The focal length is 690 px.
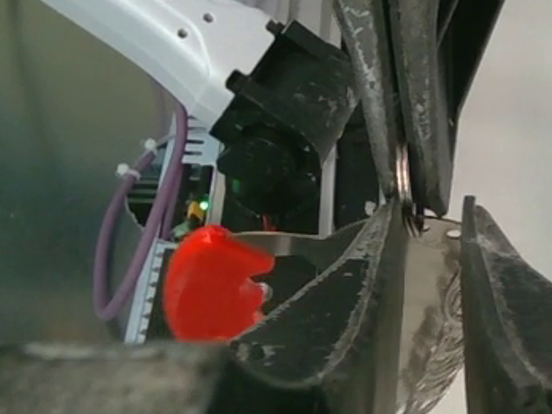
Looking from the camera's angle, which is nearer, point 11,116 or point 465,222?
point 465,222

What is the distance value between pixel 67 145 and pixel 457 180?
11.76 inches

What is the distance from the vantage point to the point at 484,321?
8.7 cm

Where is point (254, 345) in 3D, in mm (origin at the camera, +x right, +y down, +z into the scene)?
(-2, 15, 80)

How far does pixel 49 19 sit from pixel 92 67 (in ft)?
0.222

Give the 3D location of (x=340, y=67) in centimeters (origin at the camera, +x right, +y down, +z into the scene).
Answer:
(4.0, -8.7, 42.3)

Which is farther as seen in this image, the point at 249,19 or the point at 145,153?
the point at 145,153

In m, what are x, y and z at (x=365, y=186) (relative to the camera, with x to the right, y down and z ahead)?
(0.071, -0.016, 0.541)

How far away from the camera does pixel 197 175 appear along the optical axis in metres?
0.549

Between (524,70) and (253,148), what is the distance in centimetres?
31.0

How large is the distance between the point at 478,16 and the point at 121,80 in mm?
457

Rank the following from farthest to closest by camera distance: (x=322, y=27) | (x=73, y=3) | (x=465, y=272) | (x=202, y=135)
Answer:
(x=322, y=27), (x=202, y=135), (x=73, y=3), (x=465, y=272)

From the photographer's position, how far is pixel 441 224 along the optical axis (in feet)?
0.491

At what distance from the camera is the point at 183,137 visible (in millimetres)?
558

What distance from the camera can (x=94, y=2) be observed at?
0.396m

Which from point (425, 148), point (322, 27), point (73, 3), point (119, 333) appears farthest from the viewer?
point (322, 27)

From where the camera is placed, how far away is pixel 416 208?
149 millimetres

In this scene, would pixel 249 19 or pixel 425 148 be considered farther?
pixel 249 19

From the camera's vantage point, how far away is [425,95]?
0.456 ft

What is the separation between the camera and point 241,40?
40.6 centimetres

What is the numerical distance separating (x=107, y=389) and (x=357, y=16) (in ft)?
0.375

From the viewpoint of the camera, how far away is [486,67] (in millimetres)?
596

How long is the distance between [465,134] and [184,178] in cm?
22.8
